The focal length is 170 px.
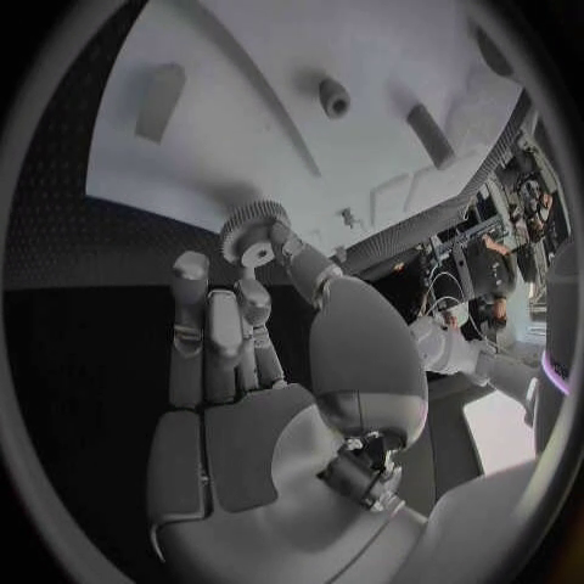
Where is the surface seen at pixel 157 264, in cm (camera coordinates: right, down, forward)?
(-16.4, -2.7, 16.8)

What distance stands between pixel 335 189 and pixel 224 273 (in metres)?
0.205

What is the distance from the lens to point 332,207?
0.185m

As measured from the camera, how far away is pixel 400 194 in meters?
0.179

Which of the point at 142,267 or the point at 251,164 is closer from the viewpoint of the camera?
the point at 251,164

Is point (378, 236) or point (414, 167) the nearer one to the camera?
point (414, 167)

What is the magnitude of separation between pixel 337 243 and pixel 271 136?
24.3cm

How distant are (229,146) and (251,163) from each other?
0.021m

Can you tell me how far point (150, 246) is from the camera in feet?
0.442

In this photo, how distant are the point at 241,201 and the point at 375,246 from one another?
1.331 ft

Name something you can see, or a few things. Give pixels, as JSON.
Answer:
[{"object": "small toothed gear", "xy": [252, 235]}]

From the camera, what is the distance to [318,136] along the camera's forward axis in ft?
0.270

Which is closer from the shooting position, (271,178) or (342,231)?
(271,178)

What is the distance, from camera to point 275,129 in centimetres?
8.2

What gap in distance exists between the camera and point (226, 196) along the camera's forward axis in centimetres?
12.1

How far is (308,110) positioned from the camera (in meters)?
0.065

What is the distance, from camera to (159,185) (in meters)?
0.083

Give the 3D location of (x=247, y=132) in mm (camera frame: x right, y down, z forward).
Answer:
(-24, -75, 78)
